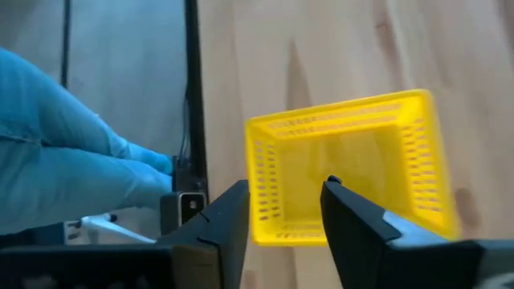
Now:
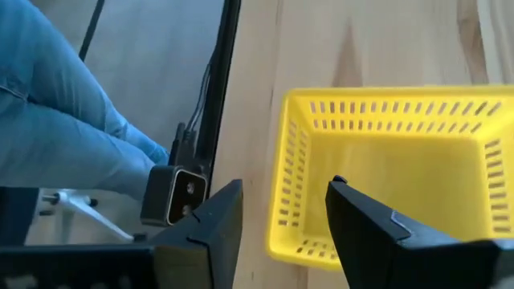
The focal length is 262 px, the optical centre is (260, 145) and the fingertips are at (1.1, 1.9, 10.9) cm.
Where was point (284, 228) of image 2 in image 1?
[266, 221]
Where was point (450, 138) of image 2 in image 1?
[376, 126]
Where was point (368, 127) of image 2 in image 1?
[318, 129]
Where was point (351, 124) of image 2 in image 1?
[305, 130]
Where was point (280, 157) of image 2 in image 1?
[251, 169]
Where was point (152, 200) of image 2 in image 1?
[168, 220]
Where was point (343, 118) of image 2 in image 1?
[298, 128]
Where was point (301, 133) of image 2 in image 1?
[267, 145]
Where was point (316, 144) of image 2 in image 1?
[283, 149]
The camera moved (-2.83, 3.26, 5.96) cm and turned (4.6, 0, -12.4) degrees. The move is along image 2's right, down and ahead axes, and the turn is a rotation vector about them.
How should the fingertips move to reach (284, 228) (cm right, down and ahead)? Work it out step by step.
In image 1: (266, 221)
Lens distortion: small
Corrected for the turn = (266, 221) rotated by (-4.6, 0, 12.4) degrees = (247, 244)
Parallax in x = 247 - 284 = -37 px
Pixels from centre = 247 - 260 = -13 px
Depth = (focal length * move right - pixels from centre * move ahead) / parallax = (262 * (-2.83) - (-13) * 5.96) / (-37) = (-741.46 - (-77.48)) / (-37) = -663.98 / (-37) = 17.9 cm
Right of the camera = (x - centre x) * depth / focal length = (284 - 260) * 17.9 / 262 = 1.6 cm
Down from the camera = (y - centre y) * depth / focal length = (228 - 145) * 17.9 / 262 = 5.7 cm
From the fingertips = (right, down, depth) - fingertips = (1.6, 5.7, 17.9) - (1.1, 1.9, 10.9) = (0.5, 3.8, 7.0) cm
Between the fingers? no
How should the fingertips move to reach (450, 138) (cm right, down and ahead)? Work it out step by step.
In image 1: (376, 126)
Lens distortion: small
Corrected for the turn = (376, 126) rotated by (-4.6, 0, 12.4) degrees = (375, 172)
Parallax in x = 375 - 450 = -75 px
Pixels from centre = 375 - 260 = 115 px
Depth = (focal length * move right - pixels from centre * move ahead) / parallax = (262 * (-2.83) - 115 * 5.96) / (-75) = (-741.46 - 685.4) / (-75) = -1426.86 / (-75) = 19.0 cm
Right of the camera = (x - centre x) * depth / focal length = (450 - 260) * 19.0 / 262 = 13.8 cm
Down from the camera = (y - centre y) * depth / focal length = (138 - 145) * 19.0 / 262 = -0.5 cm
From the fingertips = (right, down, depth) - fingertips = (13.8, -0.5, 19.0) - (1.1, 1.9, 10.9) = (12.7, -2.4, 8.1) cm
Between the fingers? no
